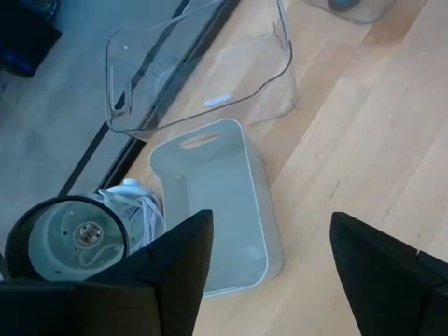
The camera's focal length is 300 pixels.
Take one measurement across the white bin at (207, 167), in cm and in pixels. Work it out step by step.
True size ≈ 21.0 cm
Edge pixels: (198, 129), (236, 289)
Size in the image = √((236 - 198)² + (289 - 129)²) = 164 px
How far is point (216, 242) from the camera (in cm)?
41.2
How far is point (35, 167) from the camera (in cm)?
205.8
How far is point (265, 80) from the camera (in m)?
0.46
